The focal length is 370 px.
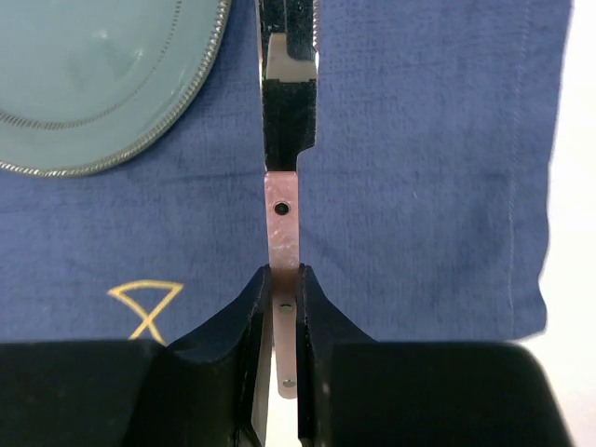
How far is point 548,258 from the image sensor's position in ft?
0.702

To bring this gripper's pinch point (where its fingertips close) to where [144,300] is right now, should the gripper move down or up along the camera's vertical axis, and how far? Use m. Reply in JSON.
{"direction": "down", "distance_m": 0.029}

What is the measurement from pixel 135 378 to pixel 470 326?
0.226 m

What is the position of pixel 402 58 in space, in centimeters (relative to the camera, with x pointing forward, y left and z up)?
(19.4, -5.5, 8.9)

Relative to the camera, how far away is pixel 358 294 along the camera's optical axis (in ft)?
0.734

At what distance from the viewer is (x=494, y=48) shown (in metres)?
0.190

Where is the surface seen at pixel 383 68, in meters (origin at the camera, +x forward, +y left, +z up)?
(0.196, -0.045, 0.085)

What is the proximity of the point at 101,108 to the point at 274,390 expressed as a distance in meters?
0.210

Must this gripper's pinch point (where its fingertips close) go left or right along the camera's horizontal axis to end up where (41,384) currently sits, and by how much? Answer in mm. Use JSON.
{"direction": "left", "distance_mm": 17}

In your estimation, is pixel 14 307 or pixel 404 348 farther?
pixel 14 307

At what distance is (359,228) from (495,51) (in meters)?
0.117

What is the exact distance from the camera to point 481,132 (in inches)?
7.82

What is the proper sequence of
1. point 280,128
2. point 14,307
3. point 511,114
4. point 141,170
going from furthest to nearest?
point 14,307 → point 141,170 → point 511,114 → point 280,128

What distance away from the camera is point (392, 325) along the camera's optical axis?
0.740 ft

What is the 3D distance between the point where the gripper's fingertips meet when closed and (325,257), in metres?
0.075

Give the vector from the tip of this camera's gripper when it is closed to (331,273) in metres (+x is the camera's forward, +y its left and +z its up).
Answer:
(0.074, -0.025, -0.009)

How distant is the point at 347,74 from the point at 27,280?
0.240 metres

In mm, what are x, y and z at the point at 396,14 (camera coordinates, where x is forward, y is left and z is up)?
(190, -50, 110)

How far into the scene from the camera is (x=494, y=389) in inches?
1.23

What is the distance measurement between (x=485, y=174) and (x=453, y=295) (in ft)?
0.236

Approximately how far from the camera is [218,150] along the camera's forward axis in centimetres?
21.2

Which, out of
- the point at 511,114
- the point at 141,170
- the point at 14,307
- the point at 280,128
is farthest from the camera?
the point at 14,307

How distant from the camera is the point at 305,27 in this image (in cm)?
10.6

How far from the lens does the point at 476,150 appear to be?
20.1cm

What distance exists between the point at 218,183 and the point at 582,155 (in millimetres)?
205

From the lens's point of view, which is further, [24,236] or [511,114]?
[24,236]

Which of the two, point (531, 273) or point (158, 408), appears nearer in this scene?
point (158, 408)
